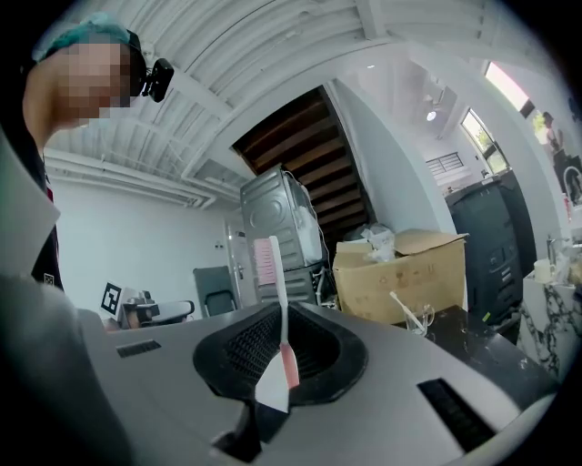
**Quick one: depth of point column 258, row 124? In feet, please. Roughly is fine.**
5 feet

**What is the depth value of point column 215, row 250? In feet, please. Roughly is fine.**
8 feet

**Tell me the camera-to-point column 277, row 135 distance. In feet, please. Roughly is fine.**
5 feet

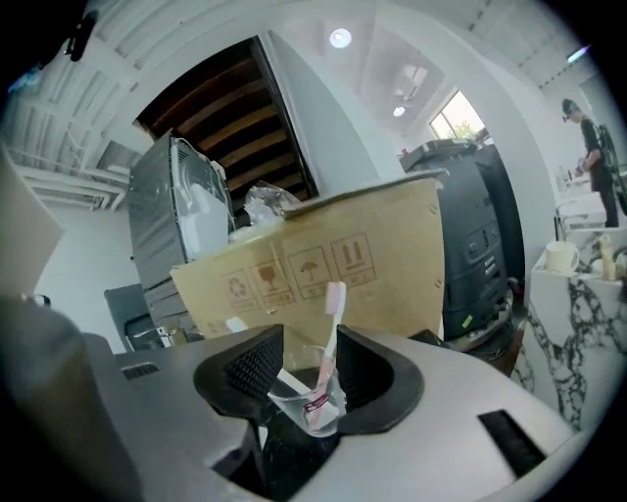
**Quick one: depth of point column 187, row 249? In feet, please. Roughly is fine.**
2 feet

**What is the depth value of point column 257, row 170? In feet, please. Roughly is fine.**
5 feet

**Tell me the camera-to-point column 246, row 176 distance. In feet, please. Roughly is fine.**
5 feet

